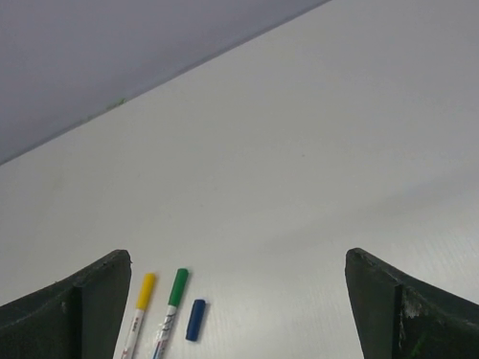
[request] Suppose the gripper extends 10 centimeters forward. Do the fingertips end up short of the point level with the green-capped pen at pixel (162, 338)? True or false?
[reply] false
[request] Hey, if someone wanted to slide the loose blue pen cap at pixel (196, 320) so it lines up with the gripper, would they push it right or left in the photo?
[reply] right
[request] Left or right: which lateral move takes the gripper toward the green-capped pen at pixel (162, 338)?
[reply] left
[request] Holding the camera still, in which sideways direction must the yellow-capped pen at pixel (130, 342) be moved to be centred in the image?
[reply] right
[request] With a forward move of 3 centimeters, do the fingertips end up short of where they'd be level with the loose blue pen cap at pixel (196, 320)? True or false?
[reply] true
